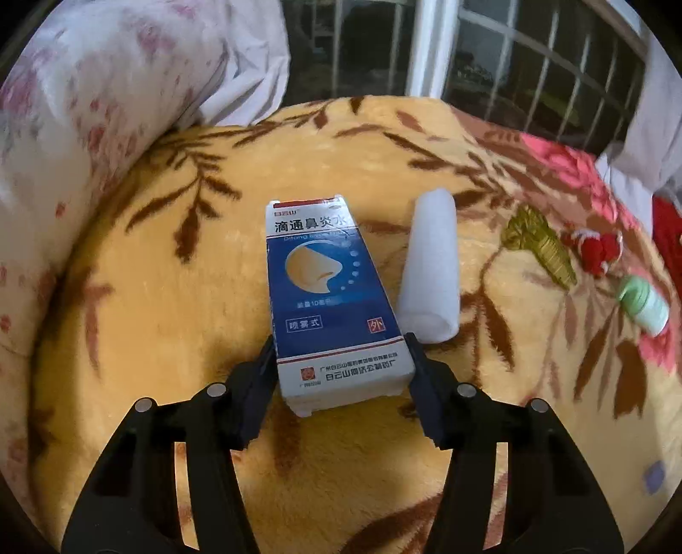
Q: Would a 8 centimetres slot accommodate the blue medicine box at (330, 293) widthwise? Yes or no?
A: yes
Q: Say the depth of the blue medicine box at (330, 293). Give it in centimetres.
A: approx. 11.1 centimetres
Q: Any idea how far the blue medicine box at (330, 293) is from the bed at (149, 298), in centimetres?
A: approx. 11.4 centimetres
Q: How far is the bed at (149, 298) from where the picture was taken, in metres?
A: approx. 0.128 metres
